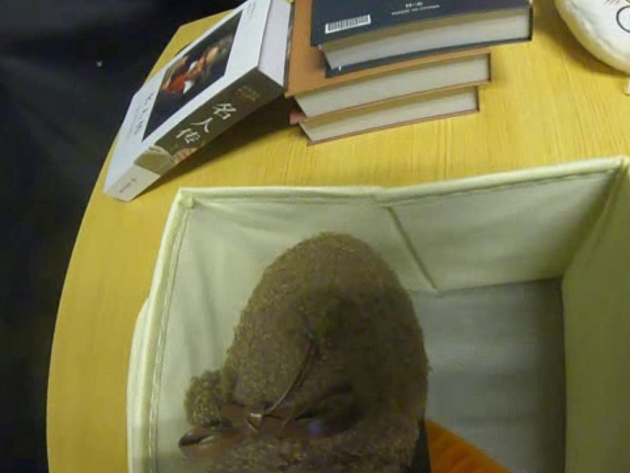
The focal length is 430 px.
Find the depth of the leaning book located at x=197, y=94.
Approximately 36.3 cm.
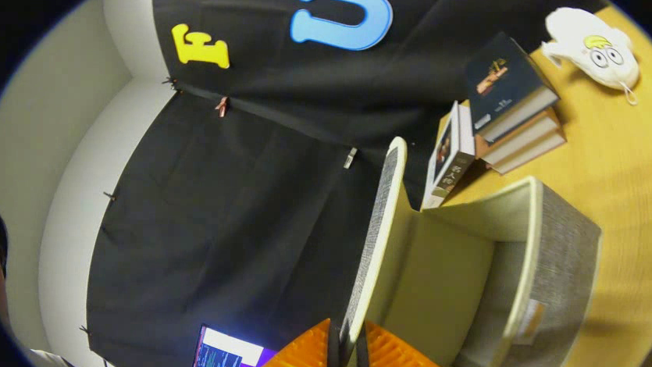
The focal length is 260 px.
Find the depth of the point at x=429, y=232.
Approximately 30.5 cm.
